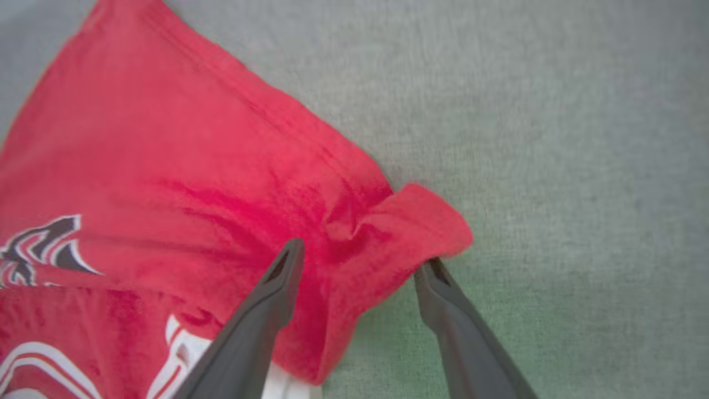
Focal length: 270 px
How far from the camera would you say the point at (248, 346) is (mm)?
64 mm, roughly.
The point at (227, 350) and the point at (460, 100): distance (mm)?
141 mm or so.
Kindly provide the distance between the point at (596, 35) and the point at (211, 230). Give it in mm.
It's about 221 mm.
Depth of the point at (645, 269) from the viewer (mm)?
It's 111 mm away.
